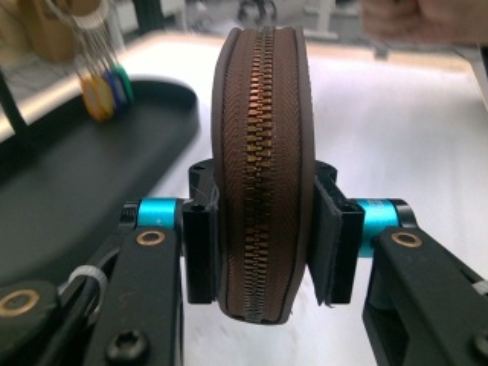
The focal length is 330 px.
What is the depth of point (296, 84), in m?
0.086
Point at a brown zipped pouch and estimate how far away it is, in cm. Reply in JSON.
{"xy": [260, 166], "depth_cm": 8.1}
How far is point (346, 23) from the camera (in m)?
2.623
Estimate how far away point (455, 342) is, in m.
0.047
